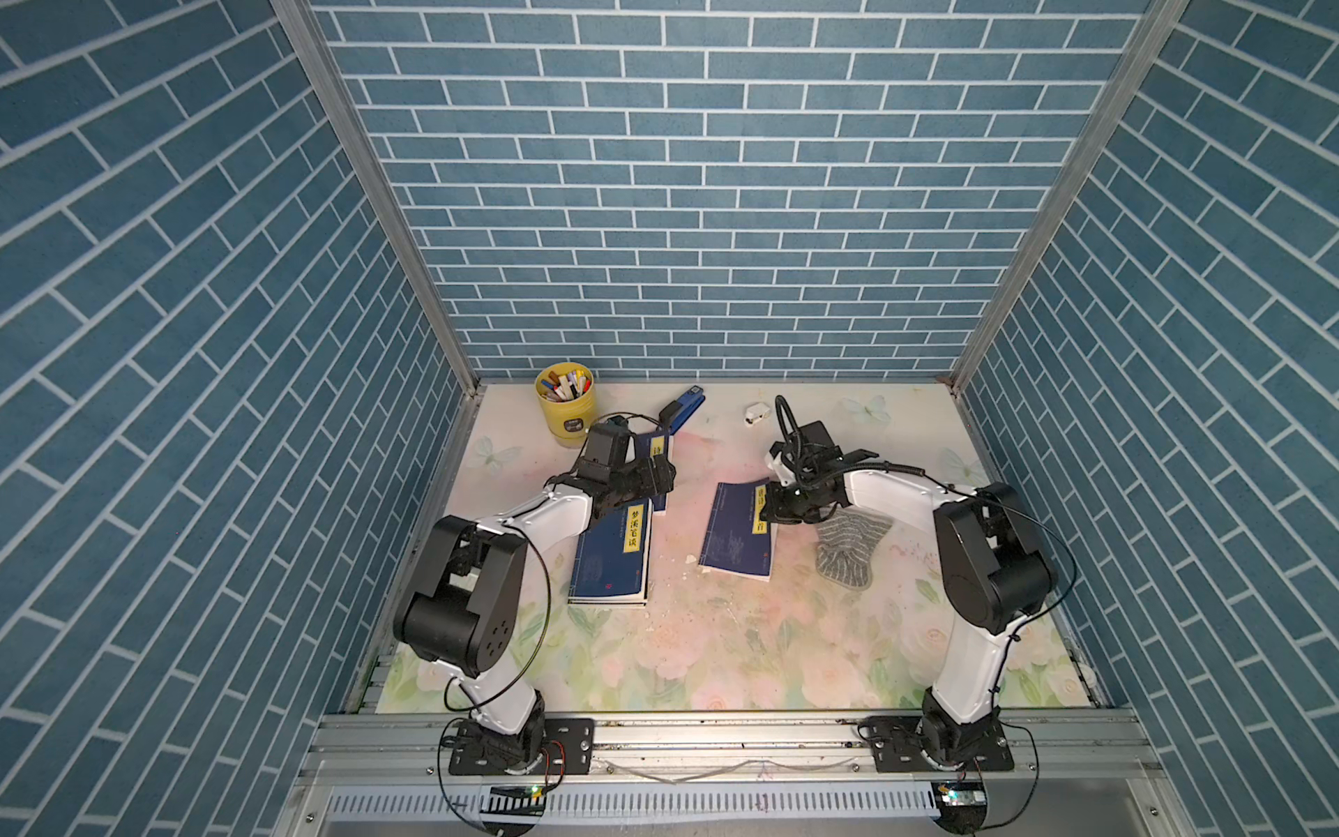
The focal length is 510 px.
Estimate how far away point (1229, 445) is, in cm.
64.1
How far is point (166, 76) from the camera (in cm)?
54.0
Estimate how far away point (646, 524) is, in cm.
92.4
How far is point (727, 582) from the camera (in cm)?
91.9
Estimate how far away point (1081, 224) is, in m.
0.88
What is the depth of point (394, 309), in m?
0.96
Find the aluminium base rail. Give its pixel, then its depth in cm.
(754, 750), 76.8 cm
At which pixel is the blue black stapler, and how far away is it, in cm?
(675, 413), 111.9 cm
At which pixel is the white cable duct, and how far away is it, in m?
(842, 800), 0.716 m
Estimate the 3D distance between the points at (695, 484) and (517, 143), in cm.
68.8
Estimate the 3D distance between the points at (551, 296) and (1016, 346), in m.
0.98
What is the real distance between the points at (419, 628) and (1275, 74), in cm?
110.4
